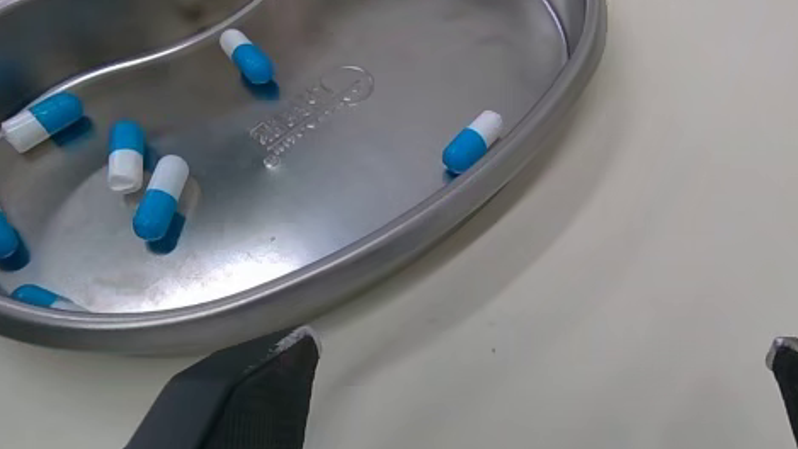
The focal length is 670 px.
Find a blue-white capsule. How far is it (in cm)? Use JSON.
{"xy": [57, 113], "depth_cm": 16.6}
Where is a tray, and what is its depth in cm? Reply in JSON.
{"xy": [320, 177], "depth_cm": 16.8}
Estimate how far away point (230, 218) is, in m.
0.160
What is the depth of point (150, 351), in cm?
12.8
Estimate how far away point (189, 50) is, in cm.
18.5
